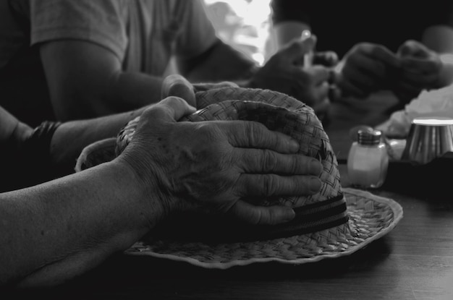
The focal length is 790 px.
the woven straw hat at (264, 243) distance from viewpoint - 71 cm
extra camera distance the glass salt shaker at (367, 160) compared to the surface at (244, 142) - 22 cm
camera range to the surface at (448, 243) - 74 cm
the surface at (98, 132) camera range - 97 cm
the surface at (358, 173) distance to camera - 95 cm
d(the surface at (358, 173), the woven straw hat at (264, 243)) - 28 cm
